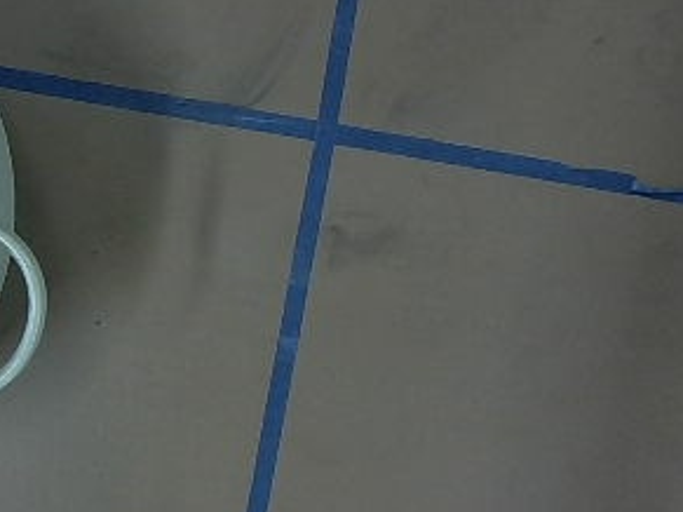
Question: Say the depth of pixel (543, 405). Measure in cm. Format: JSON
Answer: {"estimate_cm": 55.1}

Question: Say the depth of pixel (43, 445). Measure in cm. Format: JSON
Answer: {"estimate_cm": 52.8}

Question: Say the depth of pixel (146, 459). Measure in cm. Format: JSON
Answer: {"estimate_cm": 53.4}

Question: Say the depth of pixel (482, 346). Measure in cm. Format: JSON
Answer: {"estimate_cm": 54.4}

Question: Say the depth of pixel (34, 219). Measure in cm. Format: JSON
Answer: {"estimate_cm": 51.3}

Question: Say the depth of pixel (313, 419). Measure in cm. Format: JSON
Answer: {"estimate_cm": 54.0}

